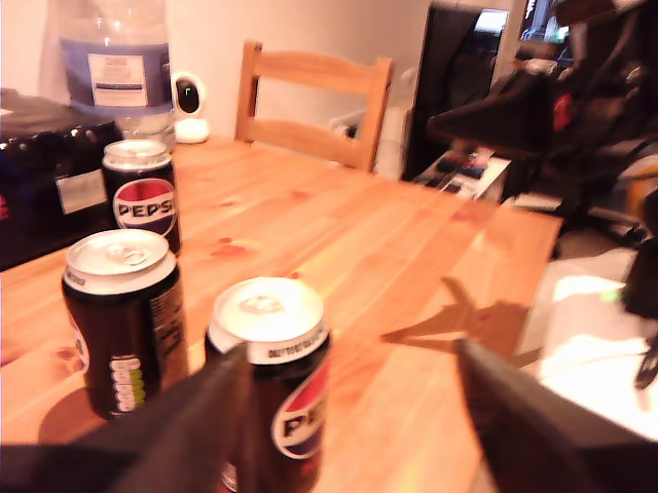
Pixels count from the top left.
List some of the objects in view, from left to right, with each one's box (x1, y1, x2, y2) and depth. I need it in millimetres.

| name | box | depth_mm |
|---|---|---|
| black box | [0, 89, 121, 271] | 468 |
| large plastic water bottle | [51, 0, 175, 150] | 661 |
| black pepsi can | [62, 229, 188, 419] | 254 |
| black pepsi can | [103, 140, 182, 256] | 431 |
| white security camera | [173, 72, 210, 144] | 826 |
| black pepsi can | [205, 277, 331, 493] | 224 |
| wooden chair | [235, 42, 393, 173] | 841 |

